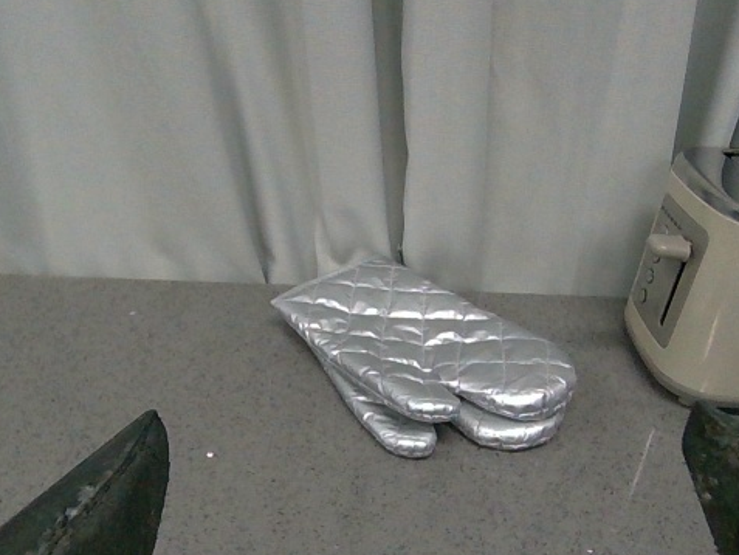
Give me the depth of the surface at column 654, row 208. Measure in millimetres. 630 mm
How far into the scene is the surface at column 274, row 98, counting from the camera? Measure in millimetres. 606 mm
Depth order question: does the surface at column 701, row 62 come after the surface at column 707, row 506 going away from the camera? yes
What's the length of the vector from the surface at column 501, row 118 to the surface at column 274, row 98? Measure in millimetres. 219 mm
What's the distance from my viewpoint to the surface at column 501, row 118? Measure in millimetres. 602 mm
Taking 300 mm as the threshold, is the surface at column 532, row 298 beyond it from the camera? yes
